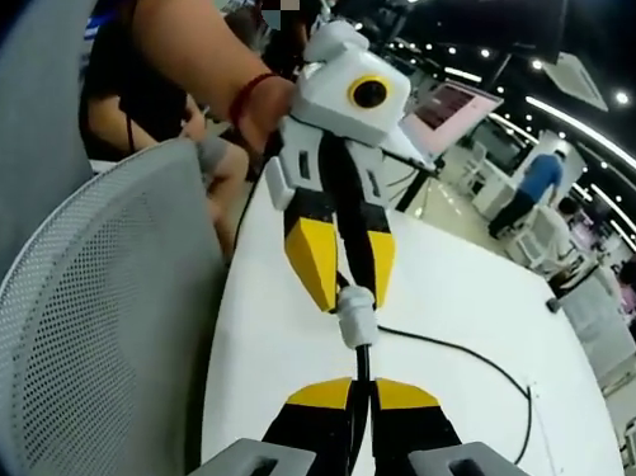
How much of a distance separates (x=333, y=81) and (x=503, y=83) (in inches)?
233.60

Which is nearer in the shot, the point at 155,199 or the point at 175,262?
the point at 155,199

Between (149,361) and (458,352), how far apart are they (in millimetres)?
446

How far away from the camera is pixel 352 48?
14.3 cm

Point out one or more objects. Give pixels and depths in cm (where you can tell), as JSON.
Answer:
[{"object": "cable", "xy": [366, 364]}, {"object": "gland", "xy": [356, 305], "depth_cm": 13.1}]

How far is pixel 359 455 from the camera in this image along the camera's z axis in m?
0.214

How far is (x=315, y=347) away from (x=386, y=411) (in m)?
0.245

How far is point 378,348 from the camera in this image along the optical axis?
1.099ft

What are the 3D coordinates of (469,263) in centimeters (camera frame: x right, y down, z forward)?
(40.2, 6.6, 63.8)

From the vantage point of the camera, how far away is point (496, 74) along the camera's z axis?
0.505 m

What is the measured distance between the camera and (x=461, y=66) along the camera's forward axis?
4.152 meters

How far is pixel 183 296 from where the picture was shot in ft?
0.860

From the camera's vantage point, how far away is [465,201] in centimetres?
380.1

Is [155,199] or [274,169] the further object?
[155,199]

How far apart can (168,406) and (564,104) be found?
5.493 m

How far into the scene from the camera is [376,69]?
0.490 ft

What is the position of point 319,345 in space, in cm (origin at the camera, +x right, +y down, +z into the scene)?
(-0.1, 13.0, 30.8)

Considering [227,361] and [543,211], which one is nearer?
[227,361]
